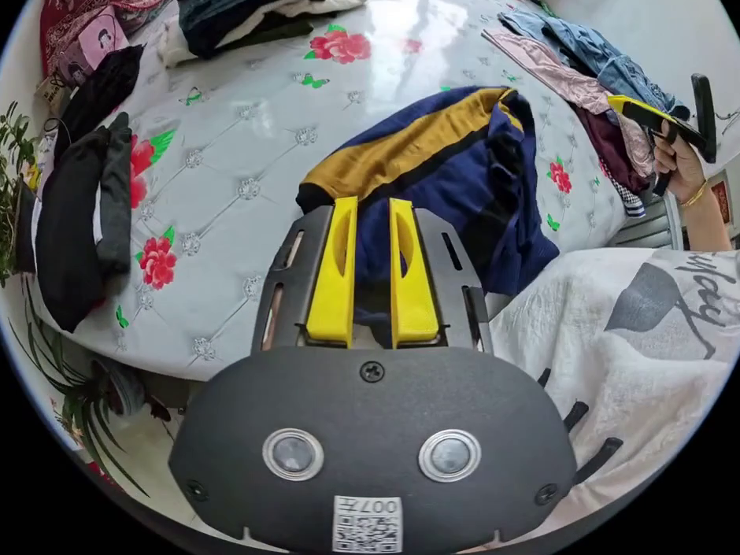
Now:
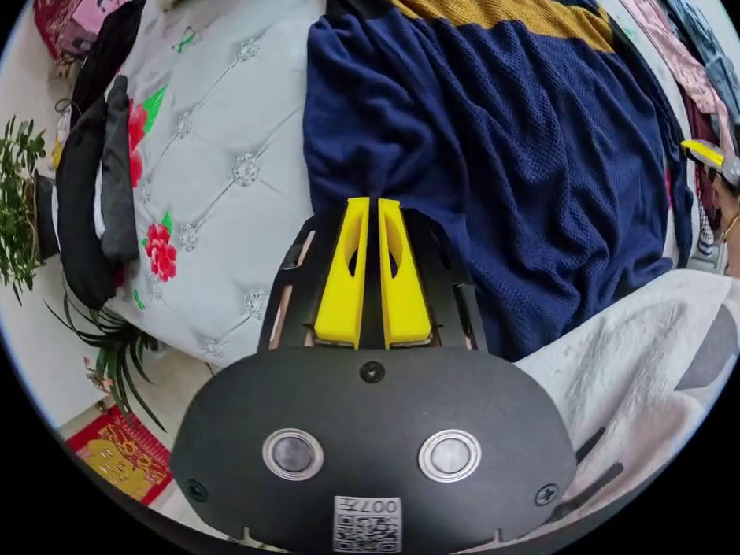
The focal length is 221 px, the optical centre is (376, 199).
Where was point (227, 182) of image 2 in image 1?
[233, 198]
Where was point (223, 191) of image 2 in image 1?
[229, 205]
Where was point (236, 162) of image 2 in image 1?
[241, 184]
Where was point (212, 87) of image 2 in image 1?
[221, 134]
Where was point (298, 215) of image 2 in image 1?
[290, 219]
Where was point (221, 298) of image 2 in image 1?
[219, 292]
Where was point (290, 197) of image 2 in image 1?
[284, 205]
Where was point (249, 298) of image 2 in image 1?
[247, 284]
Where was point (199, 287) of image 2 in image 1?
[197, 286]
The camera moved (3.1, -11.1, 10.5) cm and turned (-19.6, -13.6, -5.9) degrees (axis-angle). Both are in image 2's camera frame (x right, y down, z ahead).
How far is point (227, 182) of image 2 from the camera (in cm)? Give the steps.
Same point in image 1: (233, 198)
Lens distortion: too large to triangulate
Estimated depth ≈ 22.3 cm
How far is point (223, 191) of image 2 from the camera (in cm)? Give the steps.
Same point in image 1: (229, 205)
Lens distortion: too large to triangulate
Estimated depth ≈ 22.4 cm
